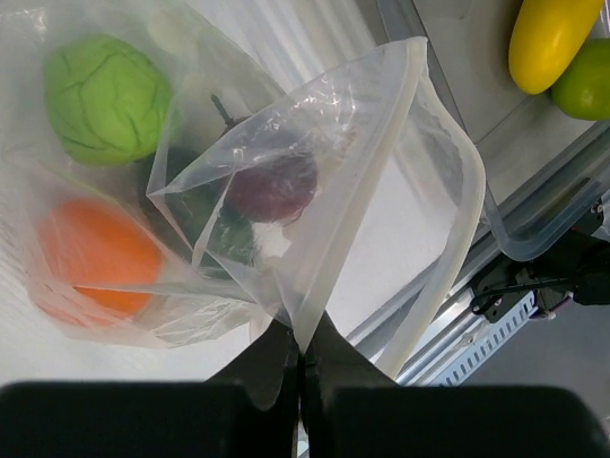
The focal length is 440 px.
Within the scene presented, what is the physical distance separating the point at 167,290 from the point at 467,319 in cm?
33.6

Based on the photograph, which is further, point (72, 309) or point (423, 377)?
point (423, 377)

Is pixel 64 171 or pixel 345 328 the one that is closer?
pixel 64 171

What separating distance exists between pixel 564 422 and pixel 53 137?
304mm

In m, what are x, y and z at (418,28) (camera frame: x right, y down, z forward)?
(0.092, -0.162, 0.362)

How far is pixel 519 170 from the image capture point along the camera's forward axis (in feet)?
1.501

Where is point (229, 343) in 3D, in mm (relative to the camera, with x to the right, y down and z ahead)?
(-63, 96, 367)

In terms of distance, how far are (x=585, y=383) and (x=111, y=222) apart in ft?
2.277

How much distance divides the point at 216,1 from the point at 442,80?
0.660ft

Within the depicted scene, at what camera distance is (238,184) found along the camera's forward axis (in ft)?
0.923

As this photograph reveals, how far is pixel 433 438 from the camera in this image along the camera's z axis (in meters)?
0.031

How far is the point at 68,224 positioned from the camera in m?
0.281

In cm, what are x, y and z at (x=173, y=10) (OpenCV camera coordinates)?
(-8.3, -13.8, 28.4)

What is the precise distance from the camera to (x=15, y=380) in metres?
0.303

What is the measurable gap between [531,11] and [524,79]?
5.3 cm

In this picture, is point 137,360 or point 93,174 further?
point 137,360

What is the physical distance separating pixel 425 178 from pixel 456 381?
0.843 ft

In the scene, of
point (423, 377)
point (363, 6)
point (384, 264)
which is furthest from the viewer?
point (423, 377)

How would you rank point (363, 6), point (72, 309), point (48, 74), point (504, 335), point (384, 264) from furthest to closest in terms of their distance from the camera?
point (504, 335) > point (384, 264) > point (363, 6) > point (72, 309) > point (48, 74)

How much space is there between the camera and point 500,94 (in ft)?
1.371

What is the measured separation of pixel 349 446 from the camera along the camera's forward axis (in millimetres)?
33

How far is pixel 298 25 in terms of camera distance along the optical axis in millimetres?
320

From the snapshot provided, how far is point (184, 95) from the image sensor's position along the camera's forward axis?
0.300 metres
